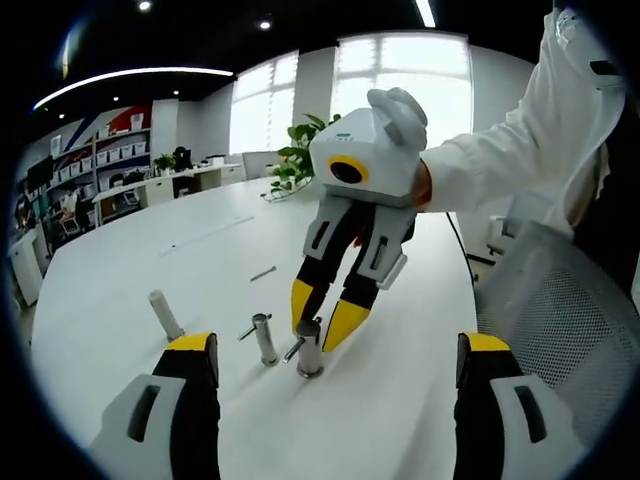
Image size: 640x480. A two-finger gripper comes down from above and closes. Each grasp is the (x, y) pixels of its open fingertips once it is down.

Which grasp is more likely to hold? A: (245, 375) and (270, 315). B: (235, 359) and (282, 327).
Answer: A

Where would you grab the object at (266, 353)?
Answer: [[246, 325], [278, 362]]

